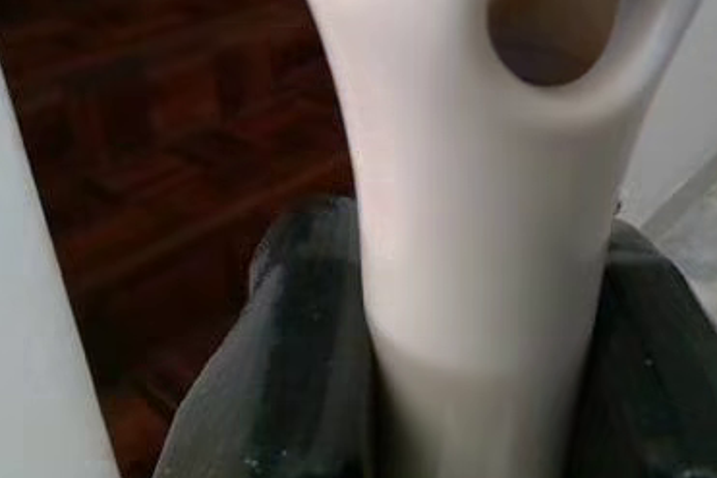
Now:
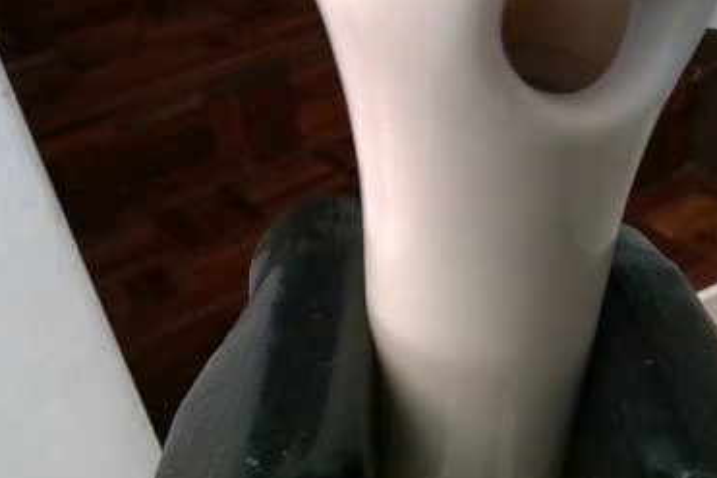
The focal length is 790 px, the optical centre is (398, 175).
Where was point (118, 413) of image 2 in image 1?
[55, 338]
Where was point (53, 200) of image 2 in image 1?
[14, 145]
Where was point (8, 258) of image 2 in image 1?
out of view
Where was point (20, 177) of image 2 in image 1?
out of view
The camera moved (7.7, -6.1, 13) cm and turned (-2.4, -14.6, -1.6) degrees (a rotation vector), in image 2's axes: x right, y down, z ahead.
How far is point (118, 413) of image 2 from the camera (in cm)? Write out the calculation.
Same point in image 1: (55, 338)
Lens distortion: small
Corrected for the turn = (55, 338) rotated by (2.4, 14.6, 1.6) degrees = (273, 287)
Parallax in x = 273 - 118 = 155 px
Pixels from centre = 273 - 398 = -125 px
Depth = (focal length · move right - pixels from centre · move ahead) / parallax = (790 · 7.7 - (-125) · 13) / 155 = (6083 - (-1625)) / 155 = 7708 / 155 = 49.7 cm
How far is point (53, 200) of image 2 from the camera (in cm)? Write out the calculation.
Same point in image 1: (14, 145)
Lens distortion: small
Corrected for the turn = (14, 145) rotated by (2.4, 14.6, 1.6) degrees = (240, 108)
Parallax in x = 240 - 53 = 187 px
Pixels from centre = 240 - 398 = -158 px
Depth = (focal length · move right - pixels from centre · move ahead) / parallax = (790 · 7.7 - (-158) · 13) / 187 = (6083 - (-2054)) / 187 = 8137 / 187 = 43.5 cm
